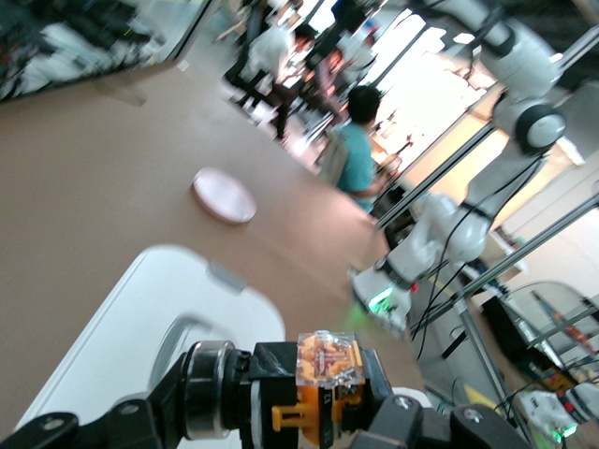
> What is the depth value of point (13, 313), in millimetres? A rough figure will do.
Roughly 460 millimetres from the viewpoint.
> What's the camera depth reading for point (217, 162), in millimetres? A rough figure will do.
Point (217, 162) sits about 1130 millimetres away.
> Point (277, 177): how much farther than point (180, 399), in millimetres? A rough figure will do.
Approximately 1265 millimetres.
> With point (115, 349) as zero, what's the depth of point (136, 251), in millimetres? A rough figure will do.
Point (136, 251) is 312 millimetres farther back.
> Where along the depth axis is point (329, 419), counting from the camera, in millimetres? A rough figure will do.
It's 105 millimetres away.
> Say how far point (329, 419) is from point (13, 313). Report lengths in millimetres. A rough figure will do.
roughly 521 millimetres
